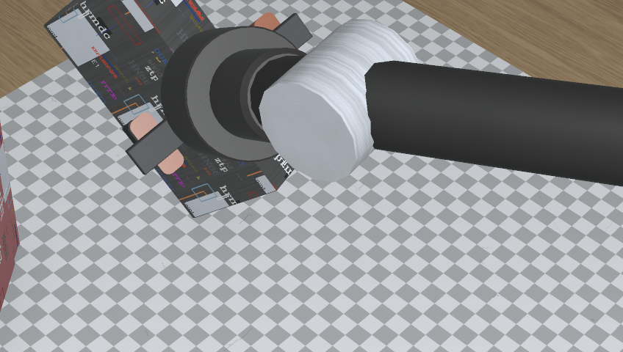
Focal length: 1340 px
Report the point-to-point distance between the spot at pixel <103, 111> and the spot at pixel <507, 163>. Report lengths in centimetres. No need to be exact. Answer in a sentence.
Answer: The straight-line distance between the spot at pixel <103, 111> and the spot at pixel <507, 163> is 49 centimetres.
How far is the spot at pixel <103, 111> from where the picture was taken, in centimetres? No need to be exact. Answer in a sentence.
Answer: The estimated depth of the spot at pixel <103, 111> from the camera is 100 centimetres.
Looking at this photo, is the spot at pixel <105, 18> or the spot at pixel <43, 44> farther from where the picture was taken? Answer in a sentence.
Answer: Given the spot at pixel <105, 18> and the spot at pixel <43, 44>, the farther one from the lens is the spot at pixel <43, 44>.
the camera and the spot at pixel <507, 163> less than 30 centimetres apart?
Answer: nope
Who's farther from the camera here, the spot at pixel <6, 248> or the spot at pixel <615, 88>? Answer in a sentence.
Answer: From the camera's viewpoint, the farther of the spot at pixel <6, 248> and the spot at pixel <615, 88> is the spot at pixel <6, 248>.
